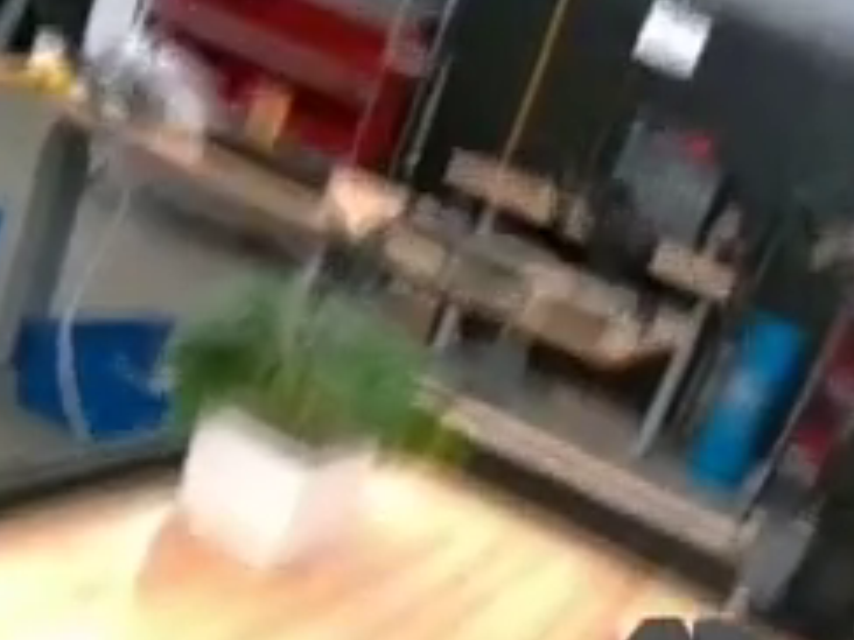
The small potted plant at pixel (295, 372) has a width of 5.2 inches.
From the lens, the small potted plant at pixel (295, 372) is about 19.9 inches away.
